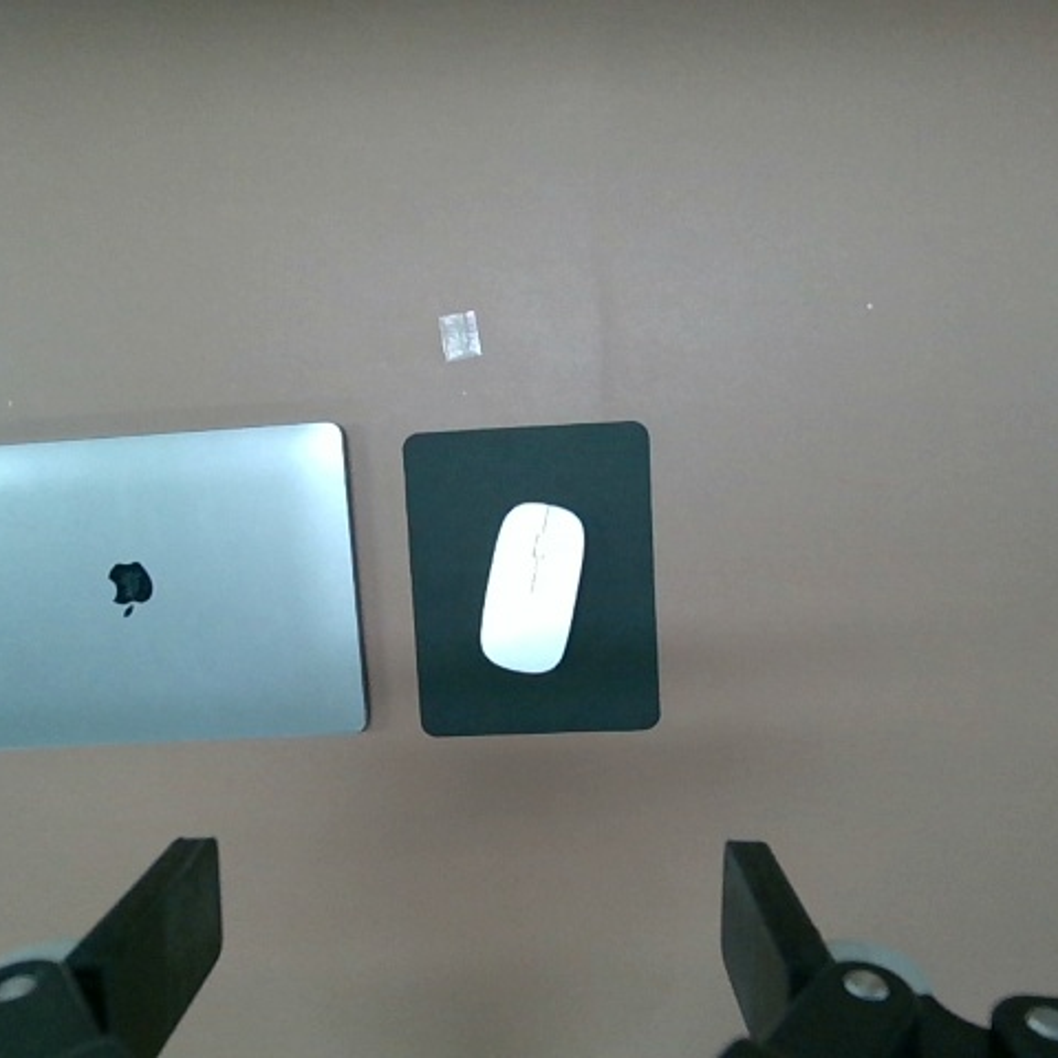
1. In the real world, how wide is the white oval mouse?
5.9 cm
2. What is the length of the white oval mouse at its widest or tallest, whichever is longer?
11.3 cm
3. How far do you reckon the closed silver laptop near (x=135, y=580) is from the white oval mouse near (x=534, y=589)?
27.4 cm
